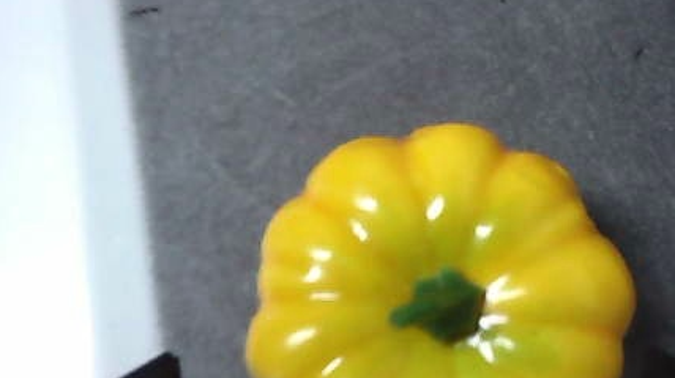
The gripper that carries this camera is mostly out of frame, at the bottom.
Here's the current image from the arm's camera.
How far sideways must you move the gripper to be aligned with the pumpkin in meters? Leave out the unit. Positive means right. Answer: 0.005
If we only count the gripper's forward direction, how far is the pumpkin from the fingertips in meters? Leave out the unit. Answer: 0.008
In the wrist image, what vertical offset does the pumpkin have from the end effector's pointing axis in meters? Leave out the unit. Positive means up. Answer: 0.006
